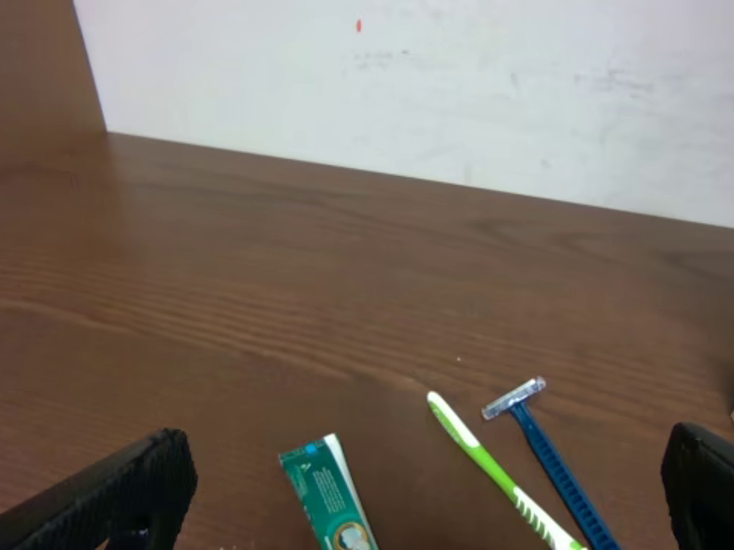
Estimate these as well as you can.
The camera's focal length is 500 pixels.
Align with the green toothbrush: left or right? Tell me briefly.
My answer: right.
what sideways move puts the gripper in line with the green toothpaste tube (m)? Tell me briefly.
0.053 metres to the left.
How much farther forward along the tool axis is the green toothpaste tube than the fingertips (m)? Tell me briefly.
Close to 0.121 metres.
Report the depth value at the green toothbrush. [m] Answer in a sentence.
I'd say 0.245 metres.
